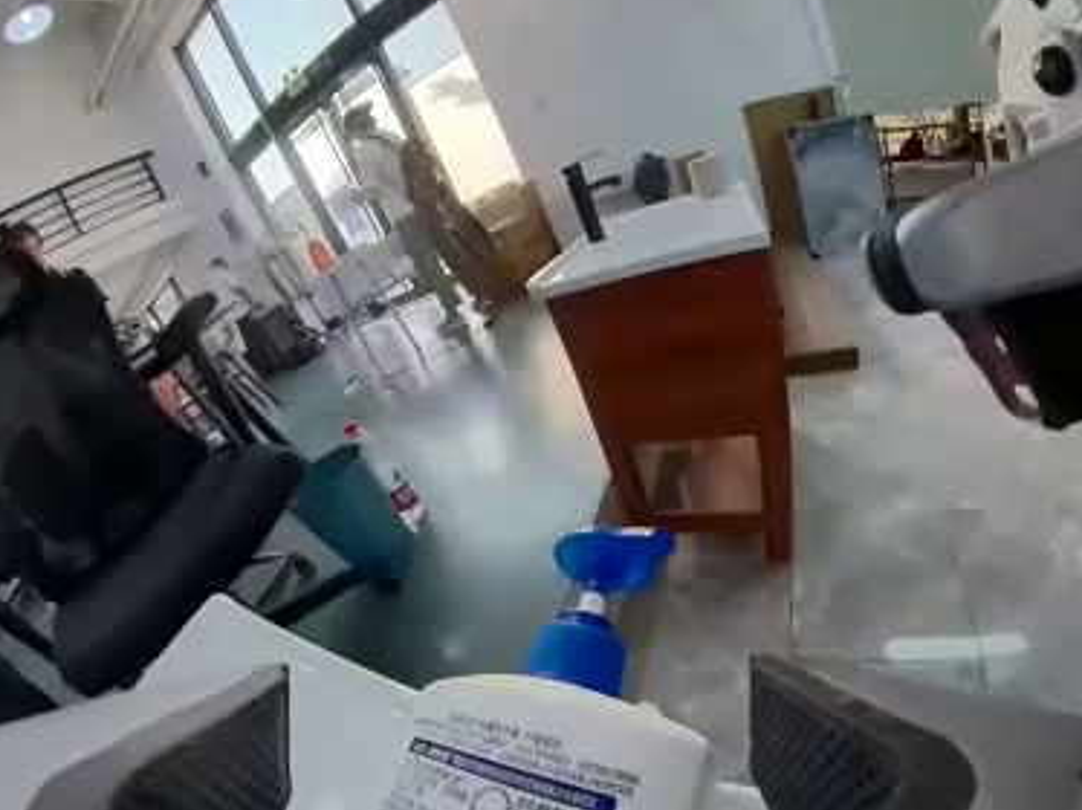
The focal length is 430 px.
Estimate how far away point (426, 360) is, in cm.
274.8
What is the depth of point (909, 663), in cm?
67.4
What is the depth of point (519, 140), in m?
3.208
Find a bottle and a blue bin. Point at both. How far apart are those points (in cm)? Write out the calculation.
Bottle: at (392, 475), depth ≈ 117.6 cm
Blue bin: at (339, 501), depth ≈ 93.6 cm
Gap across the image ≈ 6.9 cm
Depth gap = 117.6 - 93.6 = 24.0 cm
Distance = √(gap across the image² + depth gap²) = √(6.9² + 24.0²) = 25.0 cm
